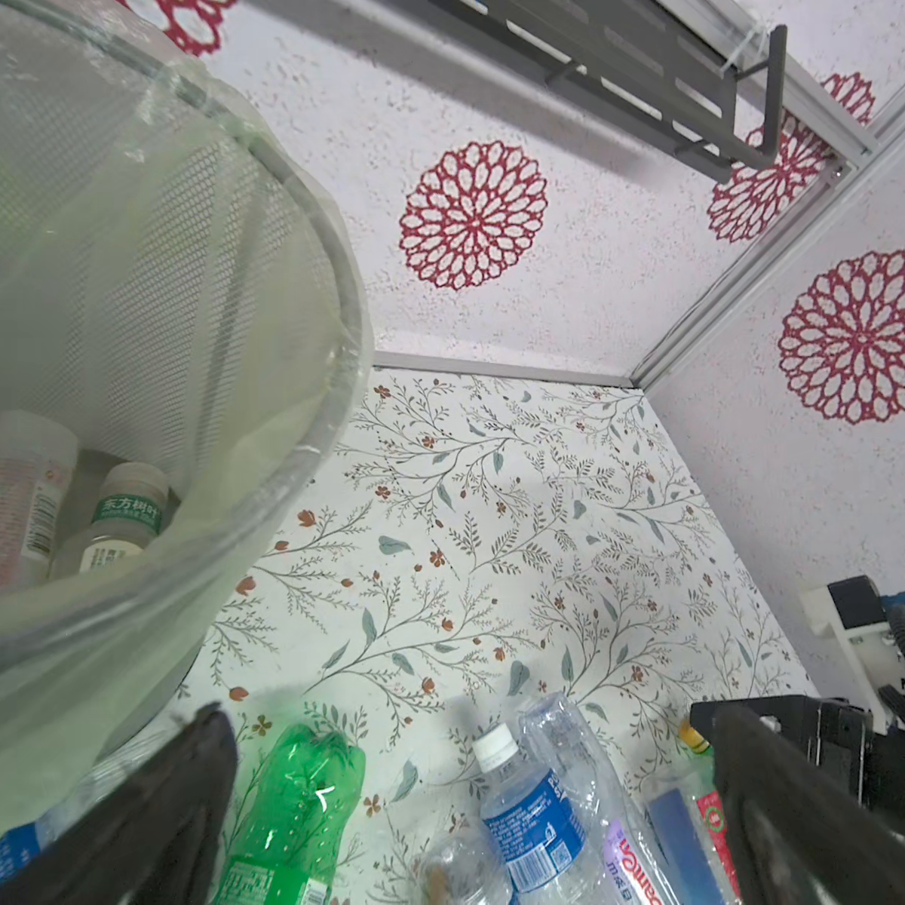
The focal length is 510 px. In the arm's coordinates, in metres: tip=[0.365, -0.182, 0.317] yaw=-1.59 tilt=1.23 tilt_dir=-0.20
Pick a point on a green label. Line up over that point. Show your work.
Green label: at (122, 524)
Going straight down, the gripper lands at: (264, 857)
Gap right in the image ≈ -0.133 m
Gap up in the image ≈ 0.161 m
Image right, in the arm's axes = (cos(yaw), sin(yaw)) = (cos(-1.59), sin(-1.59)) = (-0.019, -1.000)
Image up, in the arm's axes = (-sin(yaw), cos(yaw)) = (1.000, -0.019)
Move = gap right × image right + gap up × image up = -0.133 × (-0.019, -1.000) + 0.161 × (1.000, -0.019) = (0.164, 0.130) m
New position = tip + move = (0.365, -0.182) + (0.164, 0.130) = (0.529, -0.052) m
Distance to move = √(0.164² + 0.130²) = 0.209 m
Lined up before moving (within 0.02 m)? 0.209 ≥ 0.02, so no
